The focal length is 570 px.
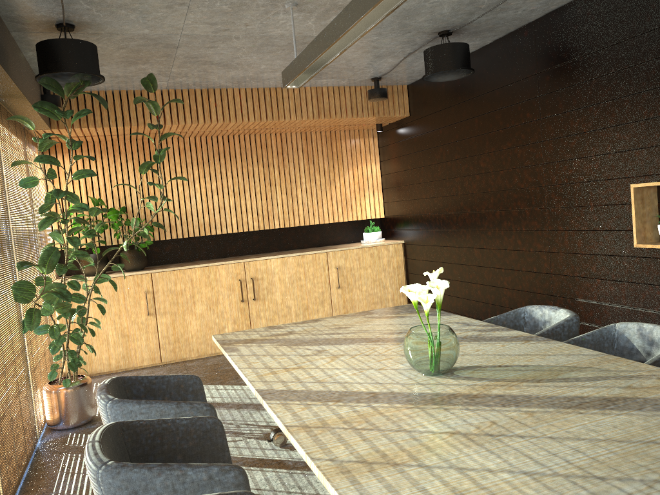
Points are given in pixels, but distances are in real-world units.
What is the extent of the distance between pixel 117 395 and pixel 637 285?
410cm

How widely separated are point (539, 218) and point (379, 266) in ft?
10.4

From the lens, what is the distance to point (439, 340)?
290cm

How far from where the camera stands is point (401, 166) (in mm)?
8513

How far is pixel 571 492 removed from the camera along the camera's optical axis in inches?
67.6

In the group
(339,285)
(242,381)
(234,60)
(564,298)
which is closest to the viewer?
(564,298)

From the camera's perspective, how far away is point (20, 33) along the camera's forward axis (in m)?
4.64

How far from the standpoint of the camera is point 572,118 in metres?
5.24

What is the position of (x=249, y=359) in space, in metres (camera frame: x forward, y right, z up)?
(3.70, -0.52, -0.72)

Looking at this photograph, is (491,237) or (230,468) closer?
(230,468)

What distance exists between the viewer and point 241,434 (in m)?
4.89

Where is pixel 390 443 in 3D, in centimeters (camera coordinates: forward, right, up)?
(219, 23, -75)

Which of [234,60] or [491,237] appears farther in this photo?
[491,237]

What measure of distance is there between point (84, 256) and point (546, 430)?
4.28m

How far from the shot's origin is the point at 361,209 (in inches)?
360

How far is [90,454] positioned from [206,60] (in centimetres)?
454

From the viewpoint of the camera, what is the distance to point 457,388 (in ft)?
9.01

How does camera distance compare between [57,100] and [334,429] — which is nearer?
[334,429]

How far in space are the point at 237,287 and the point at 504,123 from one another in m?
4.07

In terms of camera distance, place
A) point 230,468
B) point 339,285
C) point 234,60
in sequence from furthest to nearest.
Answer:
point 339,285 → point 234,60 → point 230,468

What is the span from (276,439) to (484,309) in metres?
3.39

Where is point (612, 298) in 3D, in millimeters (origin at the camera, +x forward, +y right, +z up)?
(5022, 2483, -450)

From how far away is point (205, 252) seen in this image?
8528 millimetres
